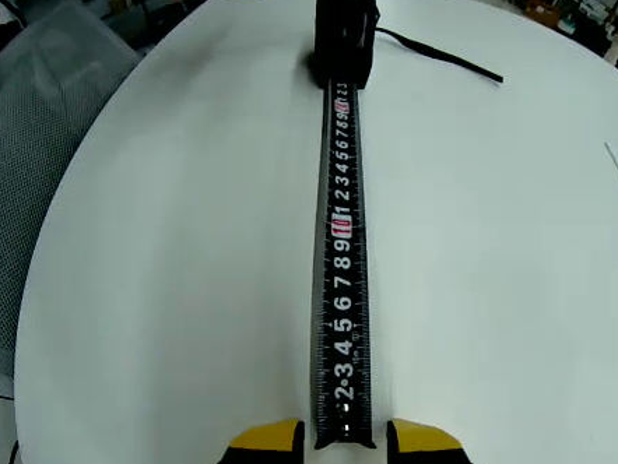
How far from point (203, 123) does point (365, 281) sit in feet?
0.569

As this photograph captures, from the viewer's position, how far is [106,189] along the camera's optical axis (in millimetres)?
194

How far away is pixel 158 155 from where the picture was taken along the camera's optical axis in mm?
201

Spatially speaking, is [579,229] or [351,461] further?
[579,229]

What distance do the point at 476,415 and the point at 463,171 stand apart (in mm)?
146

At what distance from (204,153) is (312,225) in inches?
3.91

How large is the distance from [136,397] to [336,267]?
0.426 ft

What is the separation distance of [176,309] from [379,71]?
238 mm

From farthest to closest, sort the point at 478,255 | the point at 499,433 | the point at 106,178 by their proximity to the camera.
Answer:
1. the point at 106,178
2. the point at 478,255
3. the point at 499,433

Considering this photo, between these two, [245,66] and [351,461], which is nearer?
[351,461]

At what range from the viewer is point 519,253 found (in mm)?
141

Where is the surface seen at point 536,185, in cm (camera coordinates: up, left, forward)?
(4.1, -15.7, 16.3)

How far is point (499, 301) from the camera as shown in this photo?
0.129 m

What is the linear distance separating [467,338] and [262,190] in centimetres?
13.9

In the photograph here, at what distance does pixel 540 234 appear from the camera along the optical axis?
5.73 inches

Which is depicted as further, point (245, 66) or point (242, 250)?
point (245, 66)

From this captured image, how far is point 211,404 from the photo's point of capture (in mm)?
119

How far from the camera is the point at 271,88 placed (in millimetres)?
225

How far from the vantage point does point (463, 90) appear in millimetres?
215

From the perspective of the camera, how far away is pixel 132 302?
148 millimetres

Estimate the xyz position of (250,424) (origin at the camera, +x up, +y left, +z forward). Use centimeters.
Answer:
(-8.6, 3.0, 11.4)

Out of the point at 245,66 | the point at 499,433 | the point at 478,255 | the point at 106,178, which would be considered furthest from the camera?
the point at 245,66

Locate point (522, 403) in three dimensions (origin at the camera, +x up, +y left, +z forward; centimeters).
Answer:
(-8.4, -10.7, 10.2)
